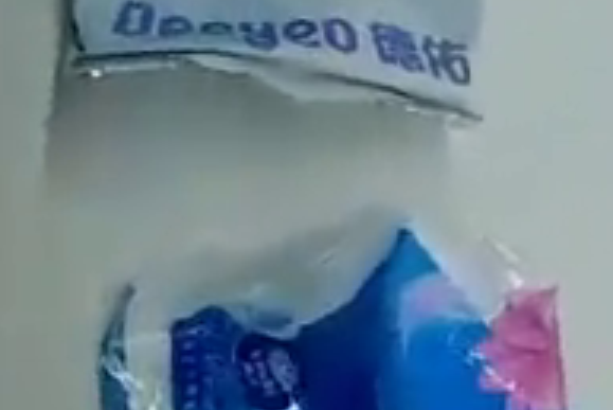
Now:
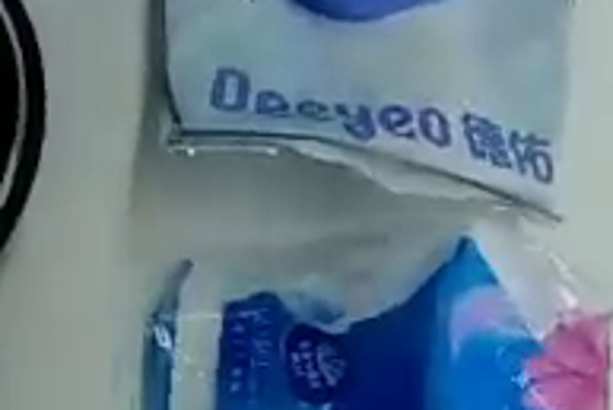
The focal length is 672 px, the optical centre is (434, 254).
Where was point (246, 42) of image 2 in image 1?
out of view
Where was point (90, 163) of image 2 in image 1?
[9, 108]
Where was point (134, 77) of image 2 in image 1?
[49, 25]
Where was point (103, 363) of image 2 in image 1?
[27, 299]
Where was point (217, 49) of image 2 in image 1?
out of view
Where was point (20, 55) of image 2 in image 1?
out of view
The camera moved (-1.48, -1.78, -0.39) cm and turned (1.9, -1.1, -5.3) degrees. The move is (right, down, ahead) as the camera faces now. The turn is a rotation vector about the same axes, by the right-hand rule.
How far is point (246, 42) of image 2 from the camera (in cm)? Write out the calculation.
Same point in image 1: out of view, so can't triangulate
Depth by eye ≈ 15.2 cm
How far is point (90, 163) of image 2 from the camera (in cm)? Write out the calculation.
Same point in image 1: (9, 108)
Lens distortion: too large to triangulate
Depth by eye ≈ 14.1 cm
